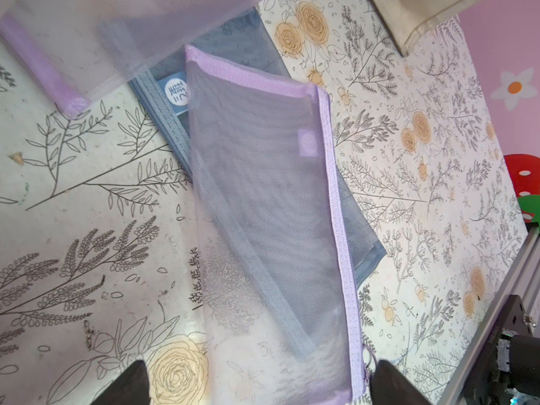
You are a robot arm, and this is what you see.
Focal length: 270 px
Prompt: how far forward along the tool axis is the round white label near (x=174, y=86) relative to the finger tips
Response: approx. 0.124 m

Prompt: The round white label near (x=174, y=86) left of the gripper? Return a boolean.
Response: true

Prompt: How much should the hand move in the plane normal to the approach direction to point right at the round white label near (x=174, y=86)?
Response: 0.056 m left / 0.077 m up

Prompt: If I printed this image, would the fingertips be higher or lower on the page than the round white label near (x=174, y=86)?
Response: lower

